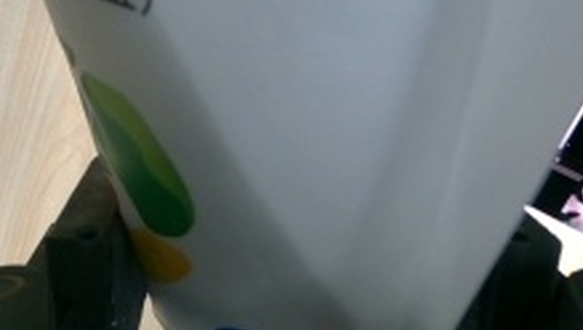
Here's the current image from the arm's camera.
<question>Do you think the bag at (299, 33) or pixel (67, 296) is closer to the camera?</question>
<answer>The bag at (299, 33)</answer>
<question>Find the depth of pixel (459, 25). Use centimeters.</question>
<answer>5.2 cm</answer>
<question>13 cm — is pixel (75, 97) closer than that to the camera?</question>
<answer>No</answer>
<question>I want to know how far pixel (75, 137) is from the camera. Use centimeters.</question>
<answer>25.8 cm</answer>
